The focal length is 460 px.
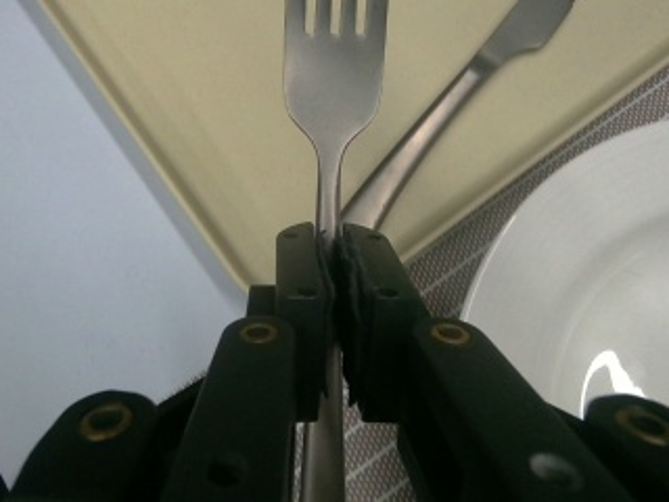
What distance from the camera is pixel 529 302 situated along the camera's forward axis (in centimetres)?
15.4

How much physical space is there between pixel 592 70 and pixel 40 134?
9.51 inches

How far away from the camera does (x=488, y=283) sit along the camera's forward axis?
14.9 cm

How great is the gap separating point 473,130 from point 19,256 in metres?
0.20

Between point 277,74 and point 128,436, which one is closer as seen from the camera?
point 128,436

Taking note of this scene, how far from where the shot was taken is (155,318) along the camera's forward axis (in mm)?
175

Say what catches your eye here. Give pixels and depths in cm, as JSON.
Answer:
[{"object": "metal fork", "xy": [333, 80], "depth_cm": 10.3}, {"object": "white plate", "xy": [621, 304], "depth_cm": 17.8}, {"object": "beige tray", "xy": [195, 116], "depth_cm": 19.2}, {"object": "table knife", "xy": [465, 84], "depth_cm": 19.7}]

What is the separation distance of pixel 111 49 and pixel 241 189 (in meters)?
0.09

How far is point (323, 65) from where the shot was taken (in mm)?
104

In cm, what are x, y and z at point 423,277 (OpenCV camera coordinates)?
(3.5, 1.0, 18.5)

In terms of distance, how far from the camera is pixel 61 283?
17.6cm

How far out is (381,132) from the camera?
0.19 metres

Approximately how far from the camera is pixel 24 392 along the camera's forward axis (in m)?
0.17

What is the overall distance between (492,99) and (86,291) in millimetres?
187

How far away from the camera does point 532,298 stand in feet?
0.51

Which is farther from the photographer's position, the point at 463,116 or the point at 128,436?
the point at 463,116

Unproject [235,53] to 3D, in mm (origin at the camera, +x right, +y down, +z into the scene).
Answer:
(-44, -88, 199)

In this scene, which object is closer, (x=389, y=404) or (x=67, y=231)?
(x=389, y=404)
